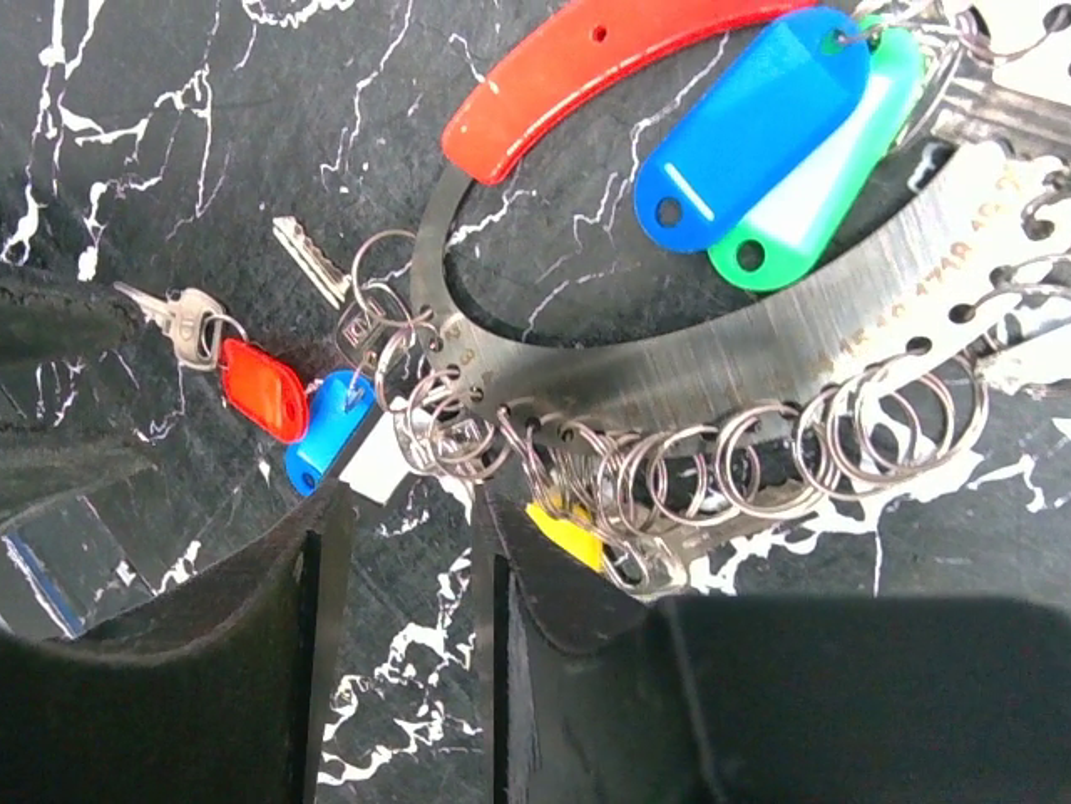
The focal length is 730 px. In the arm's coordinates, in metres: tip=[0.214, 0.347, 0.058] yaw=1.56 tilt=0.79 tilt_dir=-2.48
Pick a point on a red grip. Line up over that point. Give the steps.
Red grip: pixel (603, 37)
Going straight down, the gripper lands at: (489, 445)
Error right in the image ≈ 0.025 m
Error up in the image ≈ 0.089 m
Image right, in the arm's axes = (cos(yaw), sin(yaw)) = (cos(1.56), sin(1.56)) = (0.011, 1.000)
Image up, in the arm's axes = (-sin(yaw), cos(yaw)) = (-1.000, 0.011)
Move = error right * image right + error up * image up = 0.025 * (0.011, 1.000) + 0.089 * (-1.000, 0.011) = (-0.089, 0.026) m
Goal = tip + move = (0.214, 0.347) + (-0.089, 0.026) = (0.125, 0.373) m
Distance to move = sqrt((-0.089)^2 + 0.026^2) = 0.093 m
Already lined up (within 0.02 m)? 0.093 >= 0.02, so no
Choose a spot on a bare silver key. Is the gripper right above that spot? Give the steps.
Bare silver key: pixel (327, 277)
Going straight down, the gripper lands at: (489, 445)
Error right in the image ≈ -0.050 m
Error up in the image ≈ 0.038 m
Image right, in the arm's axes = (cos(yaw), sin(yaw)) = (cos(1.56), sin(1.56)) = (0.011, 1.000)
Image up, in the arm's axes = (-sin(yaw), cos(yaw)) = (-1.000, 0.011)
Move = error right * image right + error up * image up = -0.050 * (0.011, 1.000) + 0.038 * (-1.000, 0.011) = (-0.039, -0.050) m
Goal = tip + move = (0.214, 0.347) + (-0.039, -0.050) = (0.175, 0.297) m
Distance to move = sqrt((-0.039)^2 + (-0.050)^2) = 0.063 m
Lined up (within 0.02 m)? 0.063 >= 0.02, so no
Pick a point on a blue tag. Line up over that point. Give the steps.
Blue tag: pixel (785, 92)
Going straight down, the gripper lands at: (489, 445)
Error right in the image ≈ 0.059 m
Error up in the image ≈ 0.076 m
Image right, in the arm's axes = (cos(yaw), sin(yaw)) = (cos(1.56), sin(1.56)) = (0.011, 1.000)
Image up, in the arm's axes = (-sin(yaw), cos(yaw)) = (-1.000, 0.011)
Move = error right * image right + error up * image up = 0.059 * (0.011, 1.000) + 0.076 * (-1.000, 0.011) = (-0.075, 0.060) m
Goal = tip + move = (0.214, 0.347) + (-0.075, 0.060) = (0.139, 0.407) m
Distance to move = sqrt((-0.075)^2 + 0.060^2) = 0.096 m
Already lined up (within 0.02 m)? 0.096 >= 0.02, so no
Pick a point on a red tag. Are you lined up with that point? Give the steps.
Red tag: pixel (263, 389)
Going straight down, the gripper lands at: (489, 445)
Error right in the image ≈ -0.070 m
Error up in the image ≈ 0.006 m
Image right, in the arm's axes = (cos(yaw), sin(yaw)) = (cos(1.56), sin(1.56)) = (0.011, 1.000)
Image up, in the arm's axes = (-sin(yaw), cos(yaw)) = (-1.000, 0.011)
Move = error right * image right + error up * image up = -0.070 * (0.011, 1.000) + 0.006 * (-1.000, 0.011) = (-0.007, -0.070) m
Goal = tip + move = (0.214, 0.347) + (-0.007, -0.070) = (0.207, 0.277) m
Distance to move = sqrt((-0.007)^2 + (-0.070)^2) = 0.070 m
Lined up (within 0.02 m)? 0.070 >= 0.02, so no
